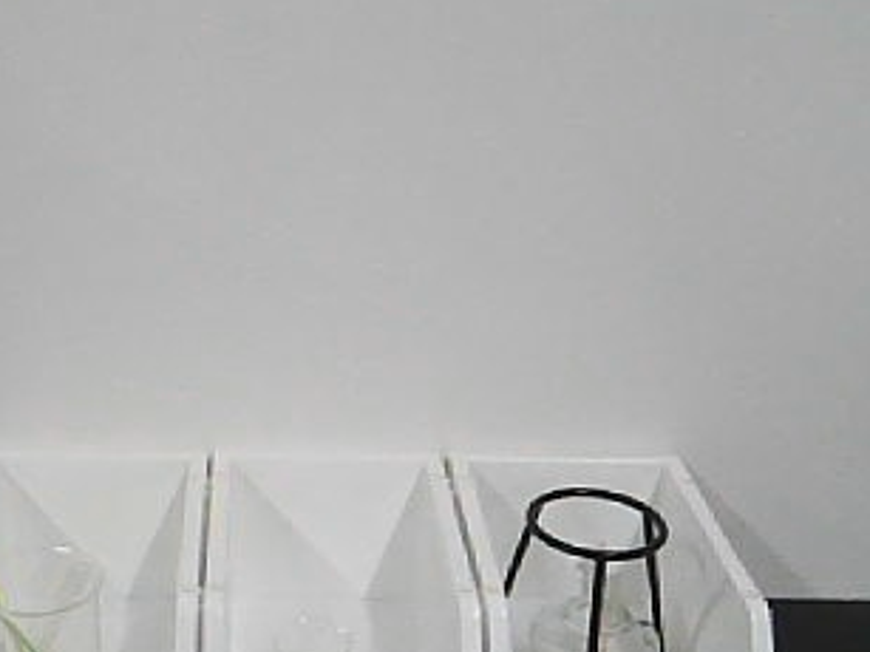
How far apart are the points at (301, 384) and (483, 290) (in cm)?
13.2
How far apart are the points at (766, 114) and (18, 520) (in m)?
0.54
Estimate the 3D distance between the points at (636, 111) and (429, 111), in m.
0.12
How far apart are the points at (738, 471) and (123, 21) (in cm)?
50.3
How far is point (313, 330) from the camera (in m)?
0.91
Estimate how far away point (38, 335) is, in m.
0.91
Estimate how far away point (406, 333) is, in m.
0.90
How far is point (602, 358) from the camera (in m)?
0.91
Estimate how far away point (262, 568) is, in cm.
96.3
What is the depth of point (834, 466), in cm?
94.5
